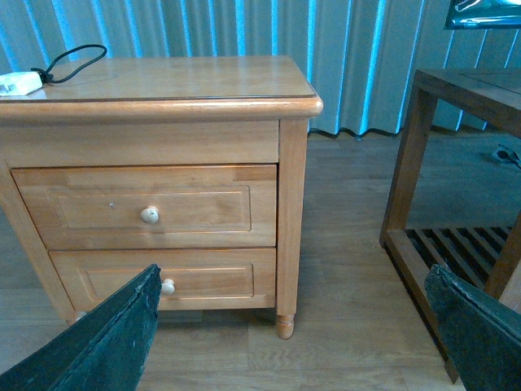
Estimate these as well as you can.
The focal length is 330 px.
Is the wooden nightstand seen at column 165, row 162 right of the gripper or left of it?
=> left
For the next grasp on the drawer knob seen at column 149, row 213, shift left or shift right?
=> left
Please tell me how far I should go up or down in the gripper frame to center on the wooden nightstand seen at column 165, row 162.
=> down: 4.2 in
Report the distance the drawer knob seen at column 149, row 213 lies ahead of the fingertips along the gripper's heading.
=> 12.4 in
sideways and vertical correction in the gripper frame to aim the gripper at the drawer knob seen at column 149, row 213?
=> left: 6.7 in and down: 7.1 in
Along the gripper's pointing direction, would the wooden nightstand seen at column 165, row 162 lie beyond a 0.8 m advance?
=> no
